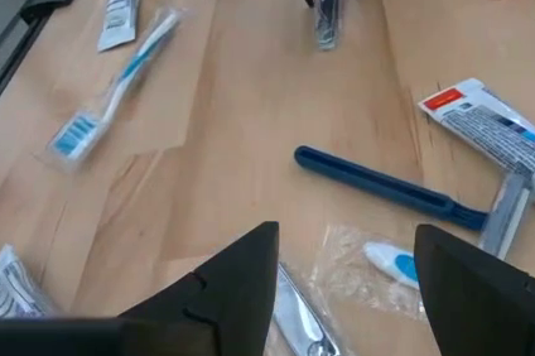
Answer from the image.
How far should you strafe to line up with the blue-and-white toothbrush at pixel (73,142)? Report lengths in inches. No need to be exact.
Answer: left 7 inches
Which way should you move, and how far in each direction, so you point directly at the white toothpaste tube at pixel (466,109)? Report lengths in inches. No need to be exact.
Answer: right 3 inches and up 0 inches
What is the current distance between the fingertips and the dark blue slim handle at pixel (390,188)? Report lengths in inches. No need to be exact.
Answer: 4 inches
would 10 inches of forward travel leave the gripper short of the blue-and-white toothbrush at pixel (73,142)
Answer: nope
